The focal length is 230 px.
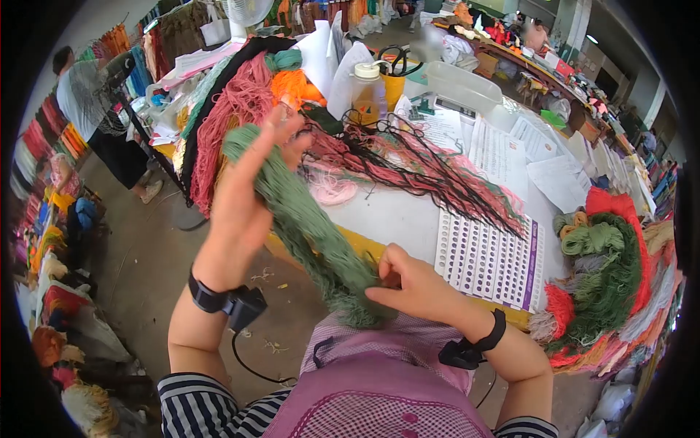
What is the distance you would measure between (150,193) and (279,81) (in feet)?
4.880

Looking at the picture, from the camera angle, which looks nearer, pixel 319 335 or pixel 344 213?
pixel 344 213

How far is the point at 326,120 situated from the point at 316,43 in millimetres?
201

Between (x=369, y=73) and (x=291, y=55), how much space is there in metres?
0.184

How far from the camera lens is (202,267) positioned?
205mm

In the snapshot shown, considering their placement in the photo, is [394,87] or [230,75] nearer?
[230,75]

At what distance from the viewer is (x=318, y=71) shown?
0.443 metres

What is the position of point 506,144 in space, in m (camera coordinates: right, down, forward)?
(0.510, -0.245, 0.575)

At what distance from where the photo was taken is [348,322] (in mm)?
462

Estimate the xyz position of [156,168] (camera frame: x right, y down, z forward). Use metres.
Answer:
(-1.573, -0.411, 1.280)

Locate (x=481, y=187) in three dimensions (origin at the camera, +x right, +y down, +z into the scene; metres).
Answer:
(0.312, -0.076, 0.466)

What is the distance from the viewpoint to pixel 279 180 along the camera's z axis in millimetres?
222

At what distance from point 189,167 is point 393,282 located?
50.1cm

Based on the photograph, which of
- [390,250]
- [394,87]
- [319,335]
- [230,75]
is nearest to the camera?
[390,250]

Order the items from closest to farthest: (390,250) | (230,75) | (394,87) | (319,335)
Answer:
(390,250) → (230,75) → (319,335) → (394,87)

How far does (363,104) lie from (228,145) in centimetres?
41.4

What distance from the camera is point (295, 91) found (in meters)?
0.426

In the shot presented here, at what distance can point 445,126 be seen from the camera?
58.3 cm

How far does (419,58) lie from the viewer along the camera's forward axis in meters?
2.403

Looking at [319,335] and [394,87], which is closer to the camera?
[319,335]

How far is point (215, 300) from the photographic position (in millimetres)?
217

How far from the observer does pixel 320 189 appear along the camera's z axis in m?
0.463

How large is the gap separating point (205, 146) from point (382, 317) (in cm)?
51.7
